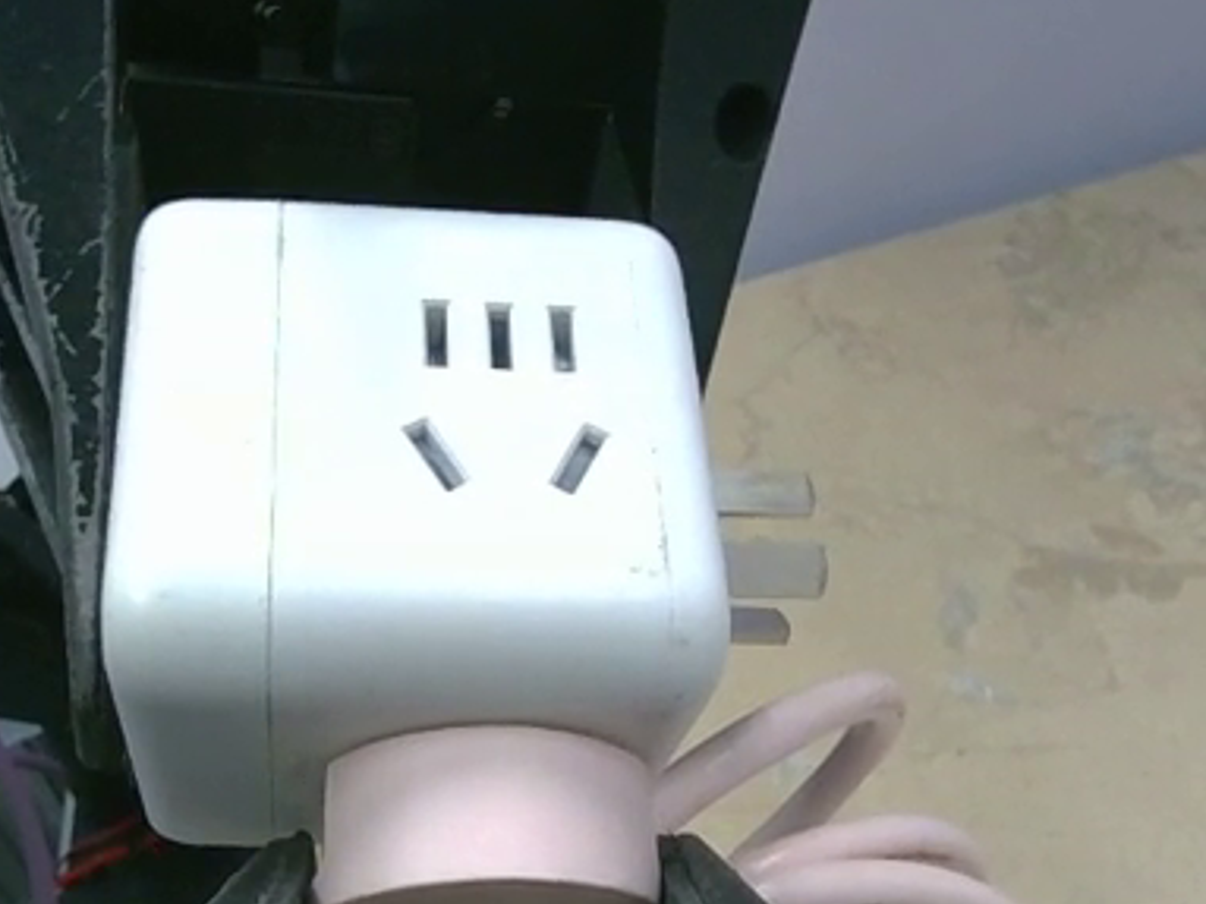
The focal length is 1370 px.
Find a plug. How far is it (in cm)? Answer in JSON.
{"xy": [410, 577], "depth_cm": 12.2}
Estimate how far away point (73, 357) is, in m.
0.163
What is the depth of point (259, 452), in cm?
12.5
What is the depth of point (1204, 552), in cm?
50.4
